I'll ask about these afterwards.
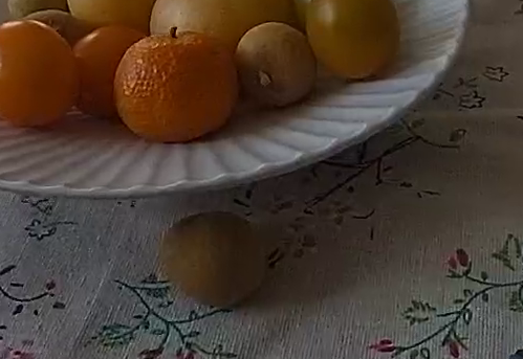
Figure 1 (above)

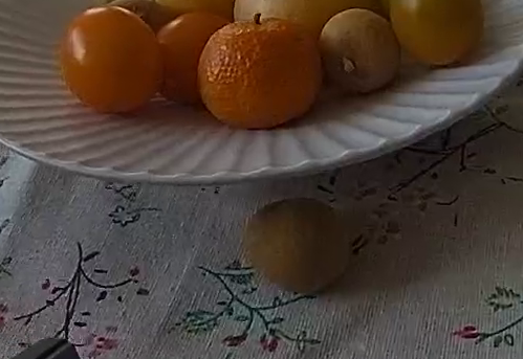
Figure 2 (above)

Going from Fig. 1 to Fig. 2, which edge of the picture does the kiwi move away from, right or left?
left
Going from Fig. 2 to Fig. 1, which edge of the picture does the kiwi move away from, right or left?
right
